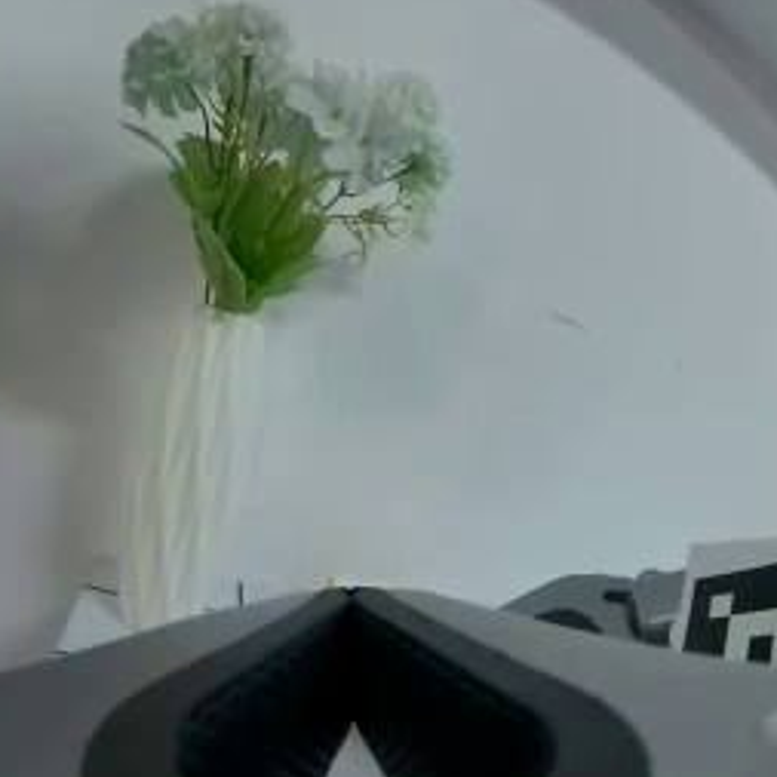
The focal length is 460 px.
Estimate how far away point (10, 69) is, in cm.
25.0
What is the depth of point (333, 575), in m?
0.371
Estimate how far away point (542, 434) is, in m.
0.408
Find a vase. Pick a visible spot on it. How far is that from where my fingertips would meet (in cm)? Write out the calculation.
Where the fingertips would meet: at (390, 583), depth ≈ 11.0 cm
Vase: at (201, 413), depth ≈ 24.0 cm
Forward = object depth − fingertip depth = 24.0 − 11.0 = 13.0 cm
Right of the fingertips ≈ -9.2 cm
Down from the fingertips ≈ -3.1 cm
Distance = √(forward² + right² + down²) = √(13.0² + (-9.2)² + (-3.1)²) = 16.2 cm
